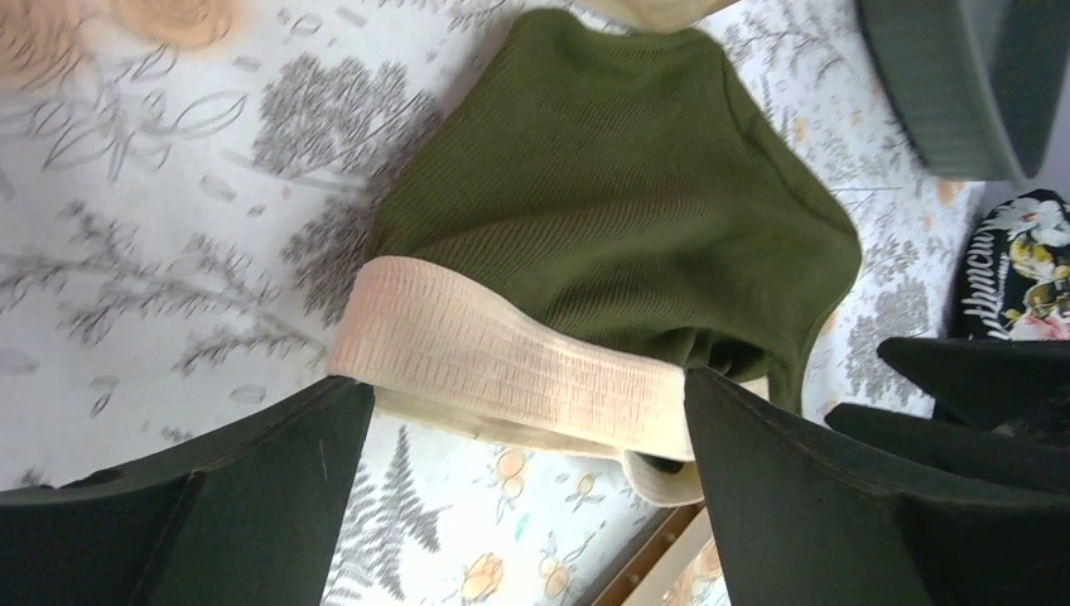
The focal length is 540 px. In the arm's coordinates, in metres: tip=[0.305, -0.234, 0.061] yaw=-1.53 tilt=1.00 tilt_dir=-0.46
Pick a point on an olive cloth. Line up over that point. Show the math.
Olive cloth: at (611, 249)
Where the gripper would land: (492, 371)
Offset right in the picture ≈ 0.064 m
Offset up in the picture ≈ 0.040 m
Picture right, in the arm's axes = (cos(yaw), sin(yaw)) = (cos(-1.53), sin(-1.53)) = (0.041, -0.999)
Picture up, in the arm's axes = (-sin(yaw), cos(yaw)) = (0.999, 0.041)
Move = offset right × picture right + offset up × picture up = 0.064 × (0.041, -0.999) + 0.040 × (0.999, 0.041) = (0.043, -0.062) m
New position = tip + move = (0.305, -0.234) + (0.043, -0.062) = (0.348, -0.296) m
Distance to move = √(0.043² + (-0.062)²) = 0.075 m
Lined up before the move (within 0.02 m)? 0.075 ≥ 0.02, so no
